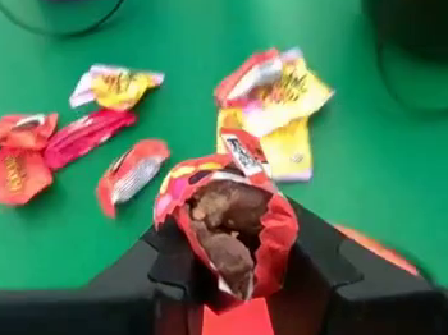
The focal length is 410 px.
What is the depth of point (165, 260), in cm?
6.7
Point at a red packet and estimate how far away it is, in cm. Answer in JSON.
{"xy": [92, 129], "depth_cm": 38.2}
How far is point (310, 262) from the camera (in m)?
0.068
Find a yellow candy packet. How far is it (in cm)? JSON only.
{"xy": [112, 86], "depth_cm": 39.1}
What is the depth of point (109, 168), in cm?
34.7
